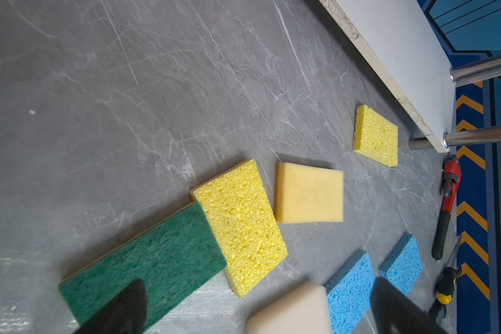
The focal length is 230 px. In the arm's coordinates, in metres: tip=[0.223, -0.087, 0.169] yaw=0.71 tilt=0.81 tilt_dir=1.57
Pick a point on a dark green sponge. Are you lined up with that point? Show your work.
Dark green sponge: at (172, 256)
Where the gripper would land if lowered straight down: (173, 236)
Offset right in the picture ≈ 0.000 m
Offset up in the picture ≈ -0.016 m
Picture right, in the arm's axes = (cos(yaw), sin(yaw)) = (cos(0.71), sin(0.71)) = (0.758, 0.652)
Picture up, in the arm's axes = (-sin(yaw), cos(yaw)) = (-0.652, 0.758)
Move = offset right * picture right + offset up * picture up = 0.000 * (0.758, 0.652) + (-0.016) * (-0.652, 0.758) = (0.010, -0.012) m
Target = tip + move = (0.223, -0.087) + (0.010, -0.012) = (0.233, -0.099) m
Length of the move = sqrt(0.010^2 + (-0.012)^2) = 0.016 m
Lined up (within 0.02 m)? 0.016 < 0.02, so yes
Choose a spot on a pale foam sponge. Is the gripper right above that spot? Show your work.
Pale foam sponge: at (289, 330)
Where the gripper would land if lowered straight down: (173, 236)
Offset right in the picture ≈ 0.132 m
Offset up in the picture ≈ -0.112 m
Picture right, in the arm's axes = (cos(yaw), sin(yaw)) = (cos(0.71), sin(0.71)) = (0.758, 0.652)
Picture up, in the arm's axes = (-sin(yaw), cos(yaw)) = (-0.652, 0.758)
Move = offset right * picture right + offset up * picture up = 0.132 * (0.758, 0.652) + (-0.112) * (-0.652, 0.758) = (0.173, 0.001) m
Target = tip + move = (0.223, -0.087) + (0.173, 0.001) = (0.396, -0.086) m
Length of the move = sqrt(0.173^2 + 0.001^2) = 0.173 m
Lined up (within 0.02 m)? 0.173 >= 0.02, so no
